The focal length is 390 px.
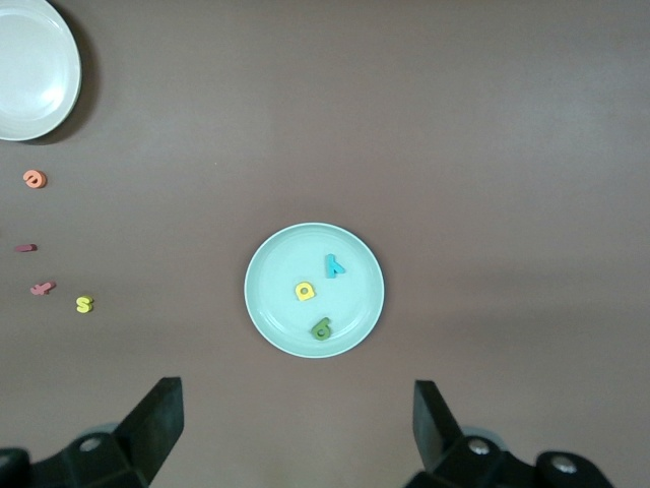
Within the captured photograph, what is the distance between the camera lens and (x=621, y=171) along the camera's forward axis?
1.775ft

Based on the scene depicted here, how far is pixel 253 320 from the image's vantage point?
56.8 cm

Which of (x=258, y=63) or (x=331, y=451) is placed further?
(x=331, y=451)

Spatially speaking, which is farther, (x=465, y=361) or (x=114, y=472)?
(x=465, y=361)

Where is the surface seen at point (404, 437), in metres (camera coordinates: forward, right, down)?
(0.614, 0.121, 0.302)

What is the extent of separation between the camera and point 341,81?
0.536 metres

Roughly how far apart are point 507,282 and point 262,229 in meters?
0.365

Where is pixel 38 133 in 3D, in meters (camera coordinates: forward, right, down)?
(0.543, -0.404, -0.156)

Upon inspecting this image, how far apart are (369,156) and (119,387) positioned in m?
0.529

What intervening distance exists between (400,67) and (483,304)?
1.169ft

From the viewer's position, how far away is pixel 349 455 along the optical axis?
24.53 inches

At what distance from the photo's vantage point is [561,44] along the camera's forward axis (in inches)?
20.41

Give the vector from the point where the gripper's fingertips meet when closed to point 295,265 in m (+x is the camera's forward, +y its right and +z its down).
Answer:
(0.408, -0.036, -0.030)

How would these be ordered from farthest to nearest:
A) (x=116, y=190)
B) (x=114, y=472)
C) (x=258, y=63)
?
(x=116, y=190), (x=258, y=63), (x=114, y=472)

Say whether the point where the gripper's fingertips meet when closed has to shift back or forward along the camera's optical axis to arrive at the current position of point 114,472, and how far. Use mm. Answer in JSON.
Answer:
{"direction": "back", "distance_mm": 69}

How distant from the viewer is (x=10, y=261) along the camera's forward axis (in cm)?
59.3

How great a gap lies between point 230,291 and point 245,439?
24.6cm

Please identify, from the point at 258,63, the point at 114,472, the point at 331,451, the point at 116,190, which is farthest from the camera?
the point at 331,451

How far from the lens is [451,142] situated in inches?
21.39

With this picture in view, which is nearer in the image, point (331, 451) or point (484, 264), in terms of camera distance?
point (484, 264)

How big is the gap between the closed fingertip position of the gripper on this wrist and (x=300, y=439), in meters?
0.523

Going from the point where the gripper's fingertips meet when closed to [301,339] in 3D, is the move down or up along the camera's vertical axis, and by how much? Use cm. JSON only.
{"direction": "down", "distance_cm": 7.9}

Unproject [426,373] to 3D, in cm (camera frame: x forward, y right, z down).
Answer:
(59.7, 15.0, 19.5)

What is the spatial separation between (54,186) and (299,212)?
364 millimetres

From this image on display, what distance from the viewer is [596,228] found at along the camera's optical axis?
554 millimetres

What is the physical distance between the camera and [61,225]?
1.907 ft

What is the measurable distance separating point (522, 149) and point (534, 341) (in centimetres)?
28.1
